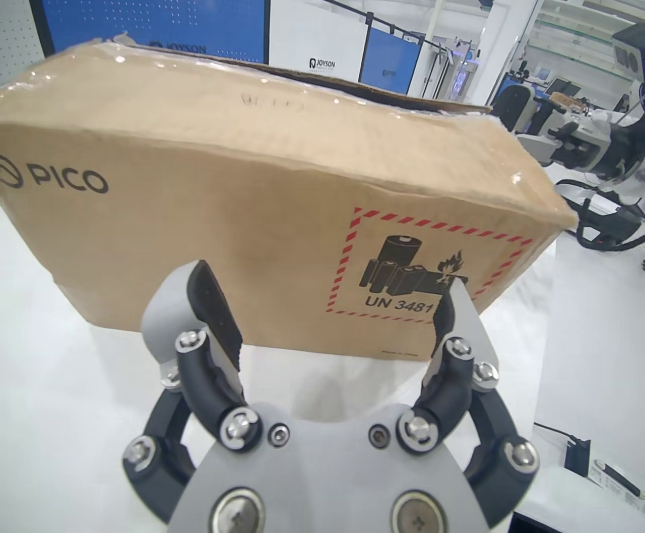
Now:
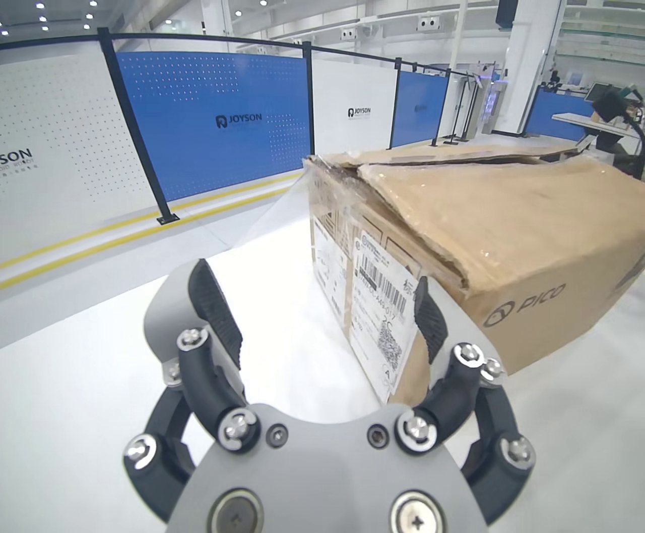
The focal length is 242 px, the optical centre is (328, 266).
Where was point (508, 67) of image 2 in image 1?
[481, 48]
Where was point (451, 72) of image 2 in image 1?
[425, 41]
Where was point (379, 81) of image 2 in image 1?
[348, 35]
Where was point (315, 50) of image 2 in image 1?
out of view
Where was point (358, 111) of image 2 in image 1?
[320, 63]
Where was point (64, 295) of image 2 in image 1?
out of view
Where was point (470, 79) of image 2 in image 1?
[443, 53]
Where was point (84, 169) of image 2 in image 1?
out of view
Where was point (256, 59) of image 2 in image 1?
out of view
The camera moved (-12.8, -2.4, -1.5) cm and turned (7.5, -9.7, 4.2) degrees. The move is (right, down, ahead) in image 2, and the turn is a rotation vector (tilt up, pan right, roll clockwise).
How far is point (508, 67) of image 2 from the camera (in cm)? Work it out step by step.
Match in image 1: (481, 48)
Lens distortion: too large to triangulate
Depth by eye ≈ 471.3 cm
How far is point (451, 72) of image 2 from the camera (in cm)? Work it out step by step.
Match in image 1: (425, 41)
Lens distortion: too large to triangulate
Depth by eye ≈ 358.5 cm
